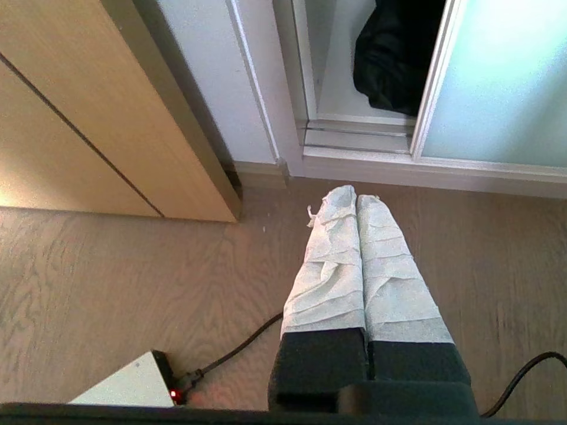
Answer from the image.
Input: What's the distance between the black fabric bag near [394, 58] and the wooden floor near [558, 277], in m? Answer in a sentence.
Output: The distance is about 0.517 metres.
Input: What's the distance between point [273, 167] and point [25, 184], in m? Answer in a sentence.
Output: The distance is about 0.457 metres.
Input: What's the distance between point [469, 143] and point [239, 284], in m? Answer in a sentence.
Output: The distance is about 0.503 metres.
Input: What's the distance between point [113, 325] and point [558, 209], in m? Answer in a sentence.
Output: The distance is about 0.909 metres.
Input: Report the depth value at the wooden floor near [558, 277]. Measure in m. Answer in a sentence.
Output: Its depth is about 0.670 metres.
